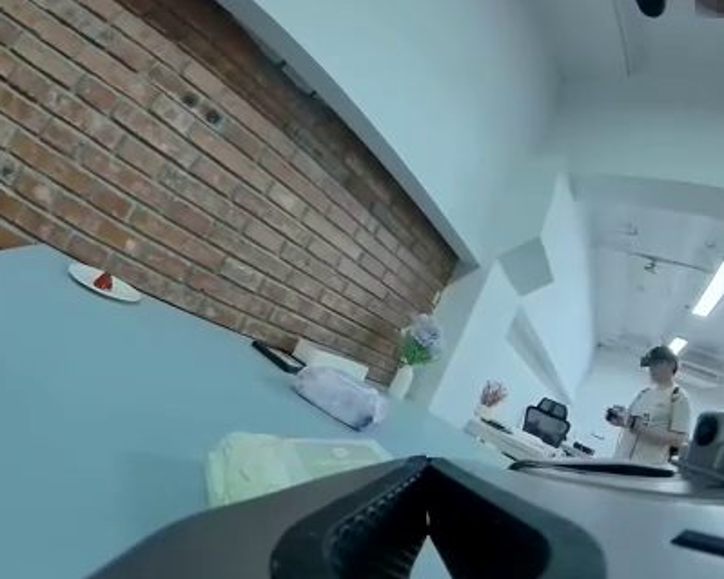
How far from the camera would you say the spot at 251,323 is?
Options: 1.44 m | 0.77 m | 0.41 m
Answer: 0.77 m
How far from the camera would you say the pack located at 273,461 is?
Options: 0.78 m | 0.18 m | 0.37 m
Answer: 0.18 m
How far from the camera would you say the spot at 354,213 is?
Options: 0.54 m | 0.90 m | 0.33 m | 0.20 m
Answer: 0.90 m
How far from the camera would you say the spot at 528,236 is?
Options: 0.30 m | 0.69 m | 0.46 m | 1.04 m
Answer: 1.04 m
How far from the camera would you say the spot at 574,173 is?
Options: 2.60 m | 0.75 m | 1.14 m | 1.72 m
Answer: 1.14 m
How far from the camera would you say the spot at 572,318 is?
Options: 1.61 m | 2.37 m
Answer: 2.37 m
How far is the spot at 632,102 from where the picture was taken?
Options: 1.97 m | 1.02 m
Answer: 1.02 m
